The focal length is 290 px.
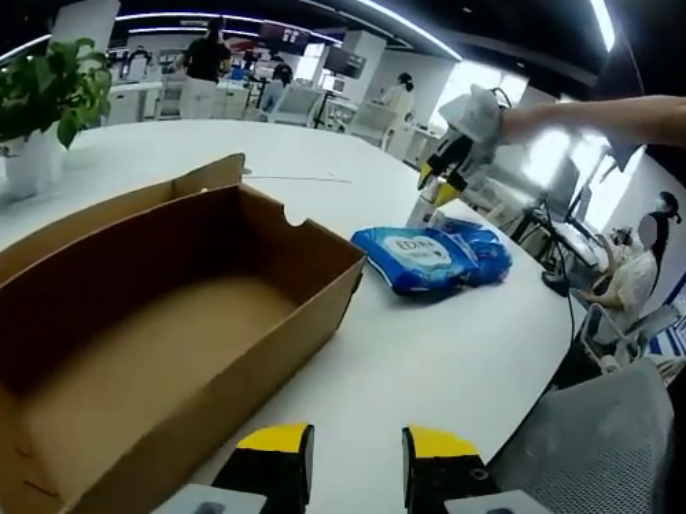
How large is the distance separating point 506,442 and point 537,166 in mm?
4541

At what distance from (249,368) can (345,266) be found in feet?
0.399

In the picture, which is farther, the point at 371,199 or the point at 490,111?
the point at 371,199

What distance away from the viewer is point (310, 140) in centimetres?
92.3

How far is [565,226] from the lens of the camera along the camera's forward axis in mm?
885

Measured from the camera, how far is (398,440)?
0.189 meters

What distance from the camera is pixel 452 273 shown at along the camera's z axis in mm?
361

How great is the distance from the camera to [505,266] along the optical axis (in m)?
0.461

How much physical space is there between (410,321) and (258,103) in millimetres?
2878

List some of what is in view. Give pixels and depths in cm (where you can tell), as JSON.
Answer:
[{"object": "brown shoe box", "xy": [140, 335], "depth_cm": 19.4}, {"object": "potted plant", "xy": [30, 100]}, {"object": "grey chair", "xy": [600, 463]}, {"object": "white table", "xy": [456, 361], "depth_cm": 28.2}]

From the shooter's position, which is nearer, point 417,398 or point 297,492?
point 297,492

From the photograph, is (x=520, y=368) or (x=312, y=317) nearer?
(x=312, y=317)

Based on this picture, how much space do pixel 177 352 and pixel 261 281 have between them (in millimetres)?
118

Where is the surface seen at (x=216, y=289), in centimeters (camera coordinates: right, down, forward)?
(-12.5, 3.0, 26.4)

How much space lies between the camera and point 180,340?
0.672 ft

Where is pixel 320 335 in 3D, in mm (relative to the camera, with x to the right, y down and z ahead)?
(-18, 60, 218)

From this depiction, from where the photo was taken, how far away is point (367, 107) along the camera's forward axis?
108.24 inches

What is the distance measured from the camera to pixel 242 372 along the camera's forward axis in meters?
0.129
